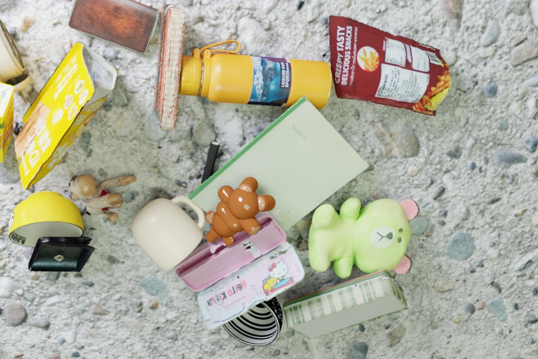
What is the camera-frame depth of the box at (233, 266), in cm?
98.0
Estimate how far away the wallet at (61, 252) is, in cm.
94.3
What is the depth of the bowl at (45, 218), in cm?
91.7
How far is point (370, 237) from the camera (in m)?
0.953
